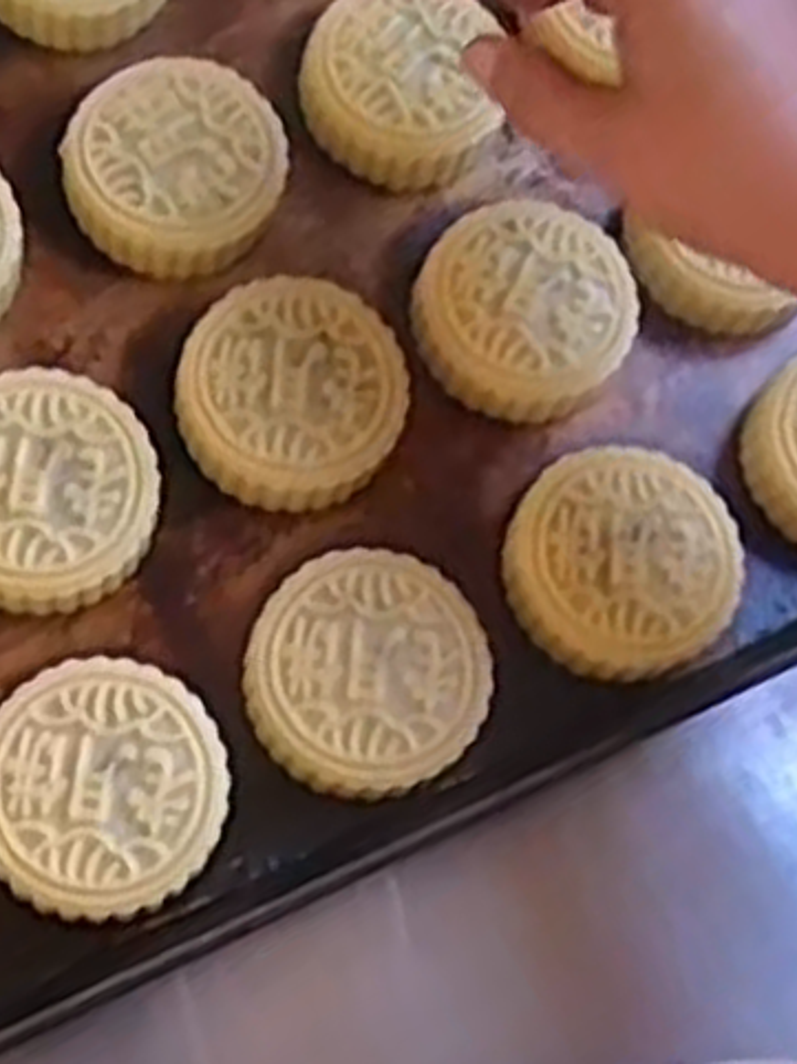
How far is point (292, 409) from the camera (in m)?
0.498
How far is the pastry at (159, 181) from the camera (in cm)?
53.5
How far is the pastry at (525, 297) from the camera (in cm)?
53.4
